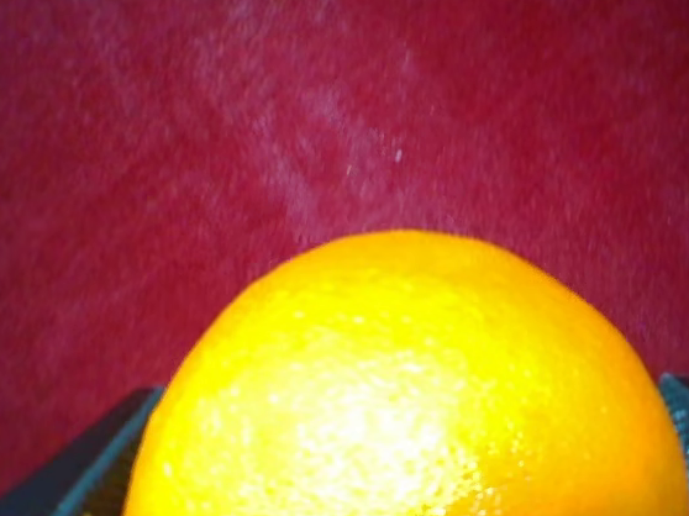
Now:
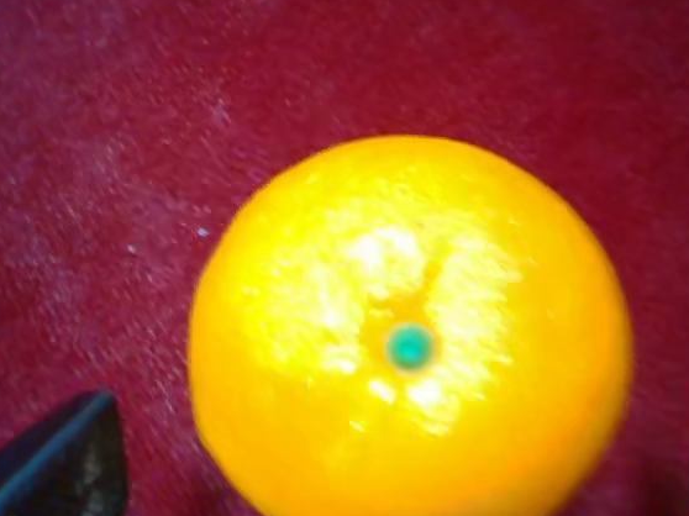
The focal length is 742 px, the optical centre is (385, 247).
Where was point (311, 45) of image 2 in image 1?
[476, 7]
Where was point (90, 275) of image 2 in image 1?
[320, 190]
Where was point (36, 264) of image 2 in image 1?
[282, 183]
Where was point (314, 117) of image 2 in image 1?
[479, 64]
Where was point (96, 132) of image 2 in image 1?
[319, 84]
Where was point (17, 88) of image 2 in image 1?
[260, 53]
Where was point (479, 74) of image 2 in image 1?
[610, 22]
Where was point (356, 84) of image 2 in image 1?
[511, 36]
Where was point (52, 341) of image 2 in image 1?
[295, 239]
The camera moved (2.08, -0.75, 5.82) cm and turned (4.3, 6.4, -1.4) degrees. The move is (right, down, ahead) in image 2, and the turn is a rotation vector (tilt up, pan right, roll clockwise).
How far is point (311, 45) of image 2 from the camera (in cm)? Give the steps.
In image 1: (476, 7)
Lens distortion: small
Without the rotation = (476, 7) rotated by (-4.3, -6.4, 1.4) degrees = (397, 70)
Parallax in x = 397 - 311 = 86 px
Pixels from centre = 397 - 385 = 12 px
Depth = (focal length × move right - pixels from centre × move ahead) / parallax = (742 × 2.08 - 12 × 5.82) / 86 = (1543.36 - 69.84) / 86 = 1473.52 / 86 = 17.1 cm
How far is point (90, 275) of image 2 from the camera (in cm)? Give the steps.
In image 1: (320, 190)
Lens distortion: small
Without the rotation = (320, 190) rotated by (-4.3, -6.4, 1.4) degrees = (236, 243)
Parallax in x = 236 - 90 = 146 px
Pixels from centre = 236 - 385 = -149 px
Depth = (focal length × move right - pixels from centre × move ahead) / parallax = (742 × 2.08 - (-149) × 5.82) / 146 = (1543.36 - (-867.18)) / 146 = 2410.54 / 146 = 16.5 cm
